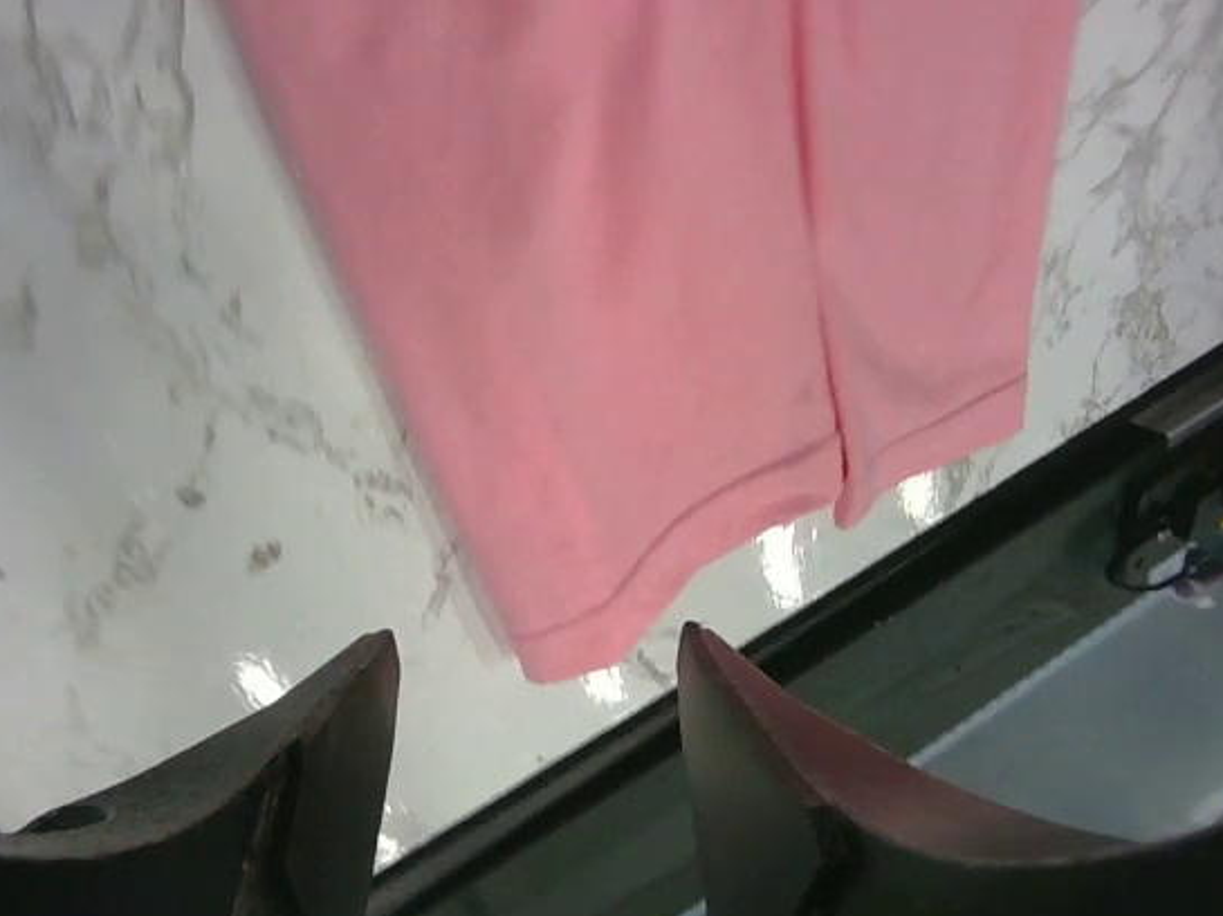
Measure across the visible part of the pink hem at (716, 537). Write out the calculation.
Actual size ≈ 13.4 cm
Edges: (526, 677), (840, 448)
Size in pixels = √((840 − 526)² + (677 − 448)²) = 389 px
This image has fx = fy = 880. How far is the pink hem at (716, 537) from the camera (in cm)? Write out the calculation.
Distance from the camera = focal length × actual size / size in pixels = 880 × 13.4 / 389 = 30.3 cm
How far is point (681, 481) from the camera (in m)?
0.28
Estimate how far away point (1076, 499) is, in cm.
39.8
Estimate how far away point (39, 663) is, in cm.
21.3
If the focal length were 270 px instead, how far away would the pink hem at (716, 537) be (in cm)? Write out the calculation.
Distance from the camera = focal length × actual size / size in pixels = 270 × 13.4 / 389 = 9.3 cm
